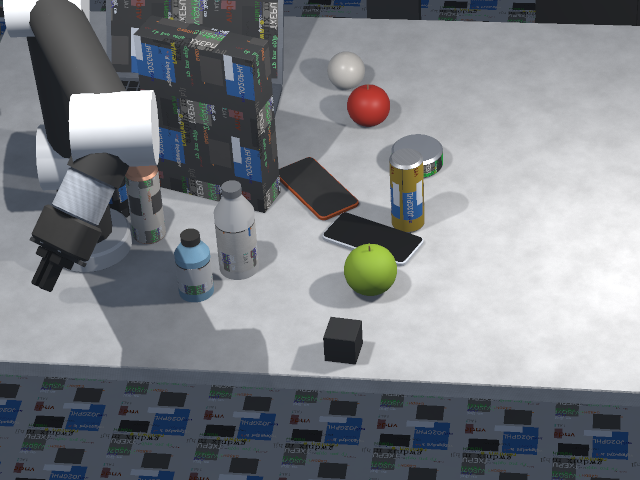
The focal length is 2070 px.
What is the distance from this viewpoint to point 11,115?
3602 millimetres

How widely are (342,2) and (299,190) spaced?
71.85 inches

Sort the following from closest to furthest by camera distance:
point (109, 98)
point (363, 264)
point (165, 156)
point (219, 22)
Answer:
1. point (109, 98)
2. point (363, 264)
3. point (165, 156)
4. point (219, 22)

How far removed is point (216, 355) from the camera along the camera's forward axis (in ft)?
10.15

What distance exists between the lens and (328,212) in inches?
131.22

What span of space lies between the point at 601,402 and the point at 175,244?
0.74 meters

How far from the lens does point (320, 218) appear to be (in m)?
3.33

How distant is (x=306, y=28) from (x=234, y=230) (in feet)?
2.35

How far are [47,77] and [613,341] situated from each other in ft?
3.02

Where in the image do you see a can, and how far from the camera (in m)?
[145, 204], 3.251 m

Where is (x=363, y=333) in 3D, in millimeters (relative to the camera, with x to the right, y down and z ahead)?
(65, 141, 3115)

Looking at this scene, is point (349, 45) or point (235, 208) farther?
point (349, 45)

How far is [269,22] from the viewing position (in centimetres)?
359.1

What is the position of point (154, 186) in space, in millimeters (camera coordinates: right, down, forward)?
(-259, -84, 3240)

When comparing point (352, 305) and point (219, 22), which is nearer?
point (352, 305)

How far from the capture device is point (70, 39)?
2851 mm

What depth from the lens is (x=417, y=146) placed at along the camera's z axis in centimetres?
341.3

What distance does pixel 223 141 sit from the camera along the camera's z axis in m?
3.29
